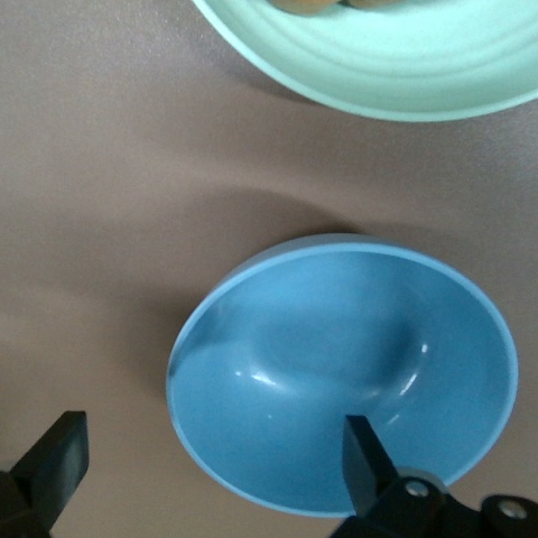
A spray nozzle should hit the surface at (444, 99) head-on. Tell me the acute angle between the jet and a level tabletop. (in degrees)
About 33 degrees.

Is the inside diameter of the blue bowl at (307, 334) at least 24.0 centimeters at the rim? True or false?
False.

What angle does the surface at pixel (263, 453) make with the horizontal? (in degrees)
About 66 degrees.

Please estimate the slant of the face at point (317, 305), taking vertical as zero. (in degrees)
About 87 degrees.

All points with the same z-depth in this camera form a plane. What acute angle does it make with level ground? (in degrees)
About 24 degrees.

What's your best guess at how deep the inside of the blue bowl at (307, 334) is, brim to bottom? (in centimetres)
About 5.2 centimeters.

